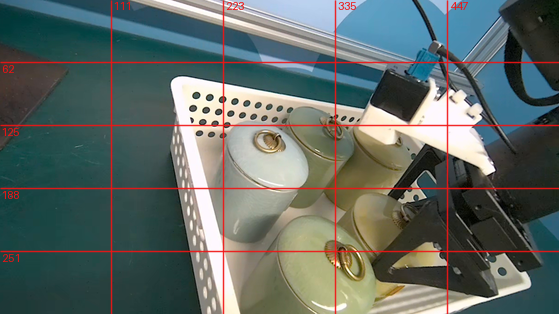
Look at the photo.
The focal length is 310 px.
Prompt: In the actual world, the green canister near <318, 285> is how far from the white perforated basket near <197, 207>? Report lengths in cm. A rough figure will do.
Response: roughly 9 centimetres

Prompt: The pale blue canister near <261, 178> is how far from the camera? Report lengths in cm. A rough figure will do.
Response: It's 25 centimetres away.

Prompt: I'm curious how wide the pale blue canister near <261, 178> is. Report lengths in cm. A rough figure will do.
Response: Something like 7 centimetres.

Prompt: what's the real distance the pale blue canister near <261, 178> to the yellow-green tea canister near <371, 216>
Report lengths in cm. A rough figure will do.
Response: roughly 10 centimetres

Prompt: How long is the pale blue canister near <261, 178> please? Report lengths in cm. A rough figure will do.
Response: I make the pale blue canister near <261, 178> about 11 centimetres.

